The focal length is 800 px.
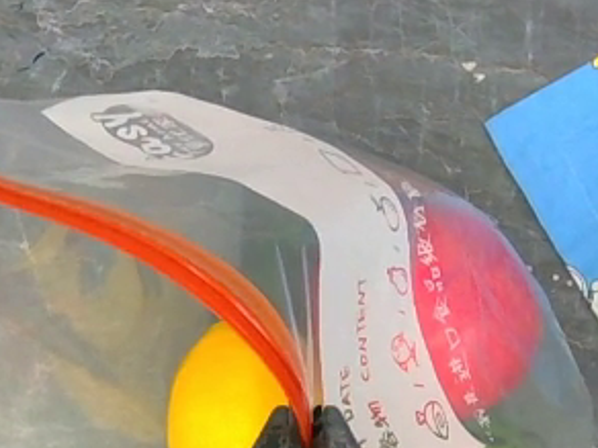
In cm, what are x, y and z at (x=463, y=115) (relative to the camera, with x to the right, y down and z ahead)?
(8.0, -5.2, 39.4)

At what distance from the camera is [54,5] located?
15.59 inches

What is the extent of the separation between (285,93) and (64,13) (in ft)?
0.365

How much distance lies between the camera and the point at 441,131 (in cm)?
39.2

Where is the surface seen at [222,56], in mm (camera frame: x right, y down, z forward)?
(-36, -79, 395)

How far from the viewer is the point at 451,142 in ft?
1.283

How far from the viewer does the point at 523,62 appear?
1.310 ft

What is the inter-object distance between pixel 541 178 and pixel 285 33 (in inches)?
5.57

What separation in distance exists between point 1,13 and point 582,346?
31.9 cm

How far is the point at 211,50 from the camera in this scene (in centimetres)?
39.5

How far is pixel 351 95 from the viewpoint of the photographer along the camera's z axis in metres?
0.393

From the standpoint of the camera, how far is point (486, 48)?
40.0cm

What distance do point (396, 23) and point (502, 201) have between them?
100mm

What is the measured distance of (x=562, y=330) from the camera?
37.7 cm

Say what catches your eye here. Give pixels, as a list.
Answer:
- yellow-orange fruit [211,410]
- clear zip-top bag [70,385]
